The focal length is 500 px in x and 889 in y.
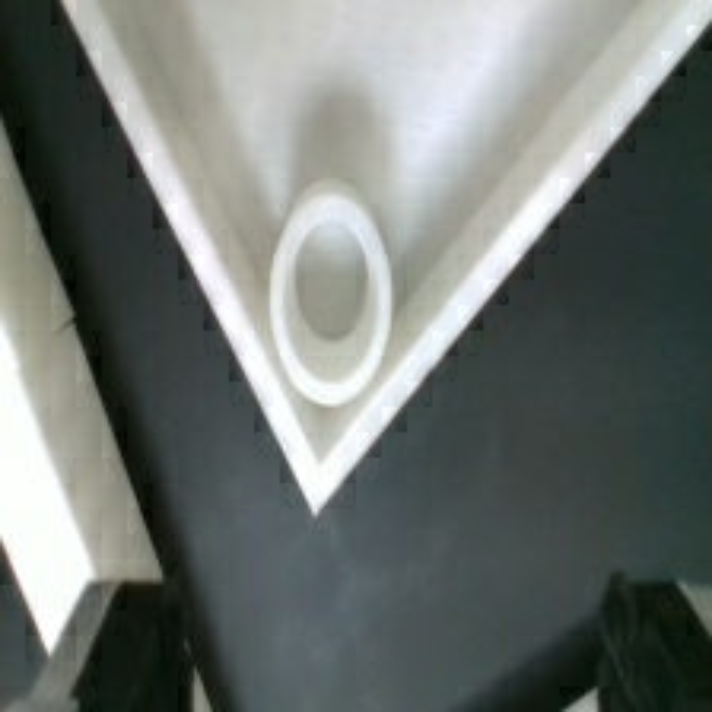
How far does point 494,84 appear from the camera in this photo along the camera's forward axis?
15.1cm

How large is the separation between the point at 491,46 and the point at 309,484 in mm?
90

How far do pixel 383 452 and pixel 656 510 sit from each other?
0.101 meters

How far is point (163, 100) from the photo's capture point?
139 mm

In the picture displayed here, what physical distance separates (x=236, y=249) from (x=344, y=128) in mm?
38

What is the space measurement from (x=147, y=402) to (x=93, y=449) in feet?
0.060

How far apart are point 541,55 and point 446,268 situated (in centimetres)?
4.5

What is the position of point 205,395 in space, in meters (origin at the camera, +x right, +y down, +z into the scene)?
(-0.052, 0.008, 0.167)

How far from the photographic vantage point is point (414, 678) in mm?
189

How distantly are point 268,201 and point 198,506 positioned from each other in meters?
0.066

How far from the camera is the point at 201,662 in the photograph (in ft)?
0.601

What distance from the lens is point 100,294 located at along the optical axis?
6.27 inches

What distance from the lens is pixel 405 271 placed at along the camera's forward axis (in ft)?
0.522

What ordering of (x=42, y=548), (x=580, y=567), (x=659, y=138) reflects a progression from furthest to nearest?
(x=580, y=567) > (x=659, y=138) > (x=42, y=548)

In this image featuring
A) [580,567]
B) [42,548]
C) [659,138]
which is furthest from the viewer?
[580,567]

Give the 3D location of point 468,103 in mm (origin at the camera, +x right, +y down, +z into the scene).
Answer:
(32, -42, 151)

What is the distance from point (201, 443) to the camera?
0.170 metres

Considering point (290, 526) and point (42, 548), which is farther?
point (290, 526)

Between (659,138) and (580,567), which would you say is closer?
(659,138)

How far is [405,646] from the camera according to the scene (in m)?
0.187

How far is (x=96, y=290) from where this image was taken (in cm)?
15.9

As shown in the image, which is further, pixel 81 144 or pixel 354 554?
pixel 354 554

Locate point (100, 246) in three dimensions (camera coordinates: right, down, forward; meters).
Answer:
(-0.081, -0.018, 0.157)
